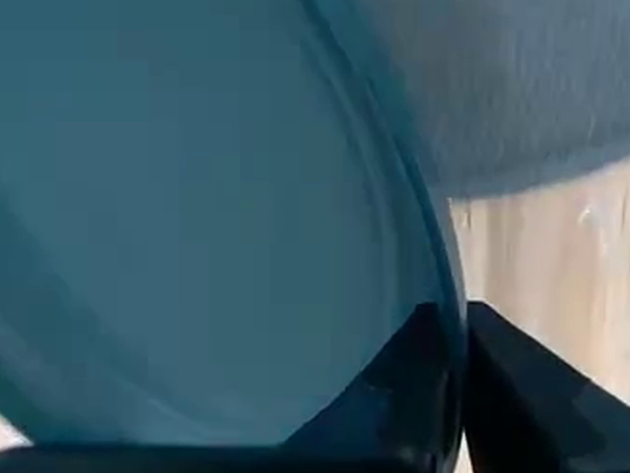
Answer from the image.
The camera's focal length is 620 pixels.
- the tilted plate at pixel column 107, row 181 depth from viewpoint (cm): 15.1
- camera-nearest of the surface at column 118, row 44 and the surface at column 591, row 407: surface at column 591, row 407
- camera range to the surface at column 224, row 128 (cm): 13.3
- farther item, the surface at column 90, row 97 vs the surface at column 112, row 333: surface at column 112, row 333
